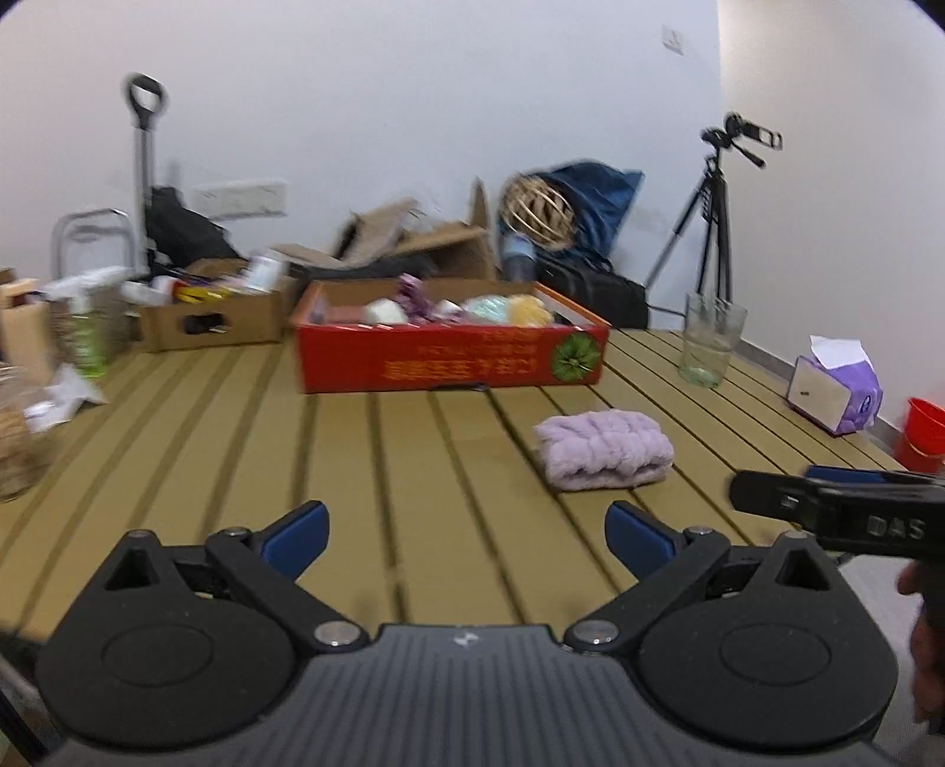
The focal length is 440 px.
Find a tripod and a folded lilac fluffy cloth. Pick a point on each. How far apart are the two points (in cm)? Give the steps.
Tripod: at (709, 219), depth ≈ 100.6 cm
Folded lilac fluffy cloth: at (604, 450), depth ≈ 29.1 cm
Difference in the image plane ≈ 77.2 cm
Depth difference = 100.6 - 29.1 = 71.5 cm
Total distance = √(difference in the image plane² + depth difference²) = √(77.2² + 71.5²) = 105.2 cm
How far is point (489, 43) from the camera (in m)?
0.930
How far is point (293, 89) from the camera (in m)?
0.874
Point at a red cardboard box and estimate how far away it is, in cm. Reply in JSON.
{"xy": [452, 360], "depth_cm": 43.6}
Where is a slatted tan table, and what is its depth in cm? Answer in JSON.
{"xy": [355, 461], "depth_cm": 32.6}
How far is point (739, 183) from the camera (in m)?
1.705
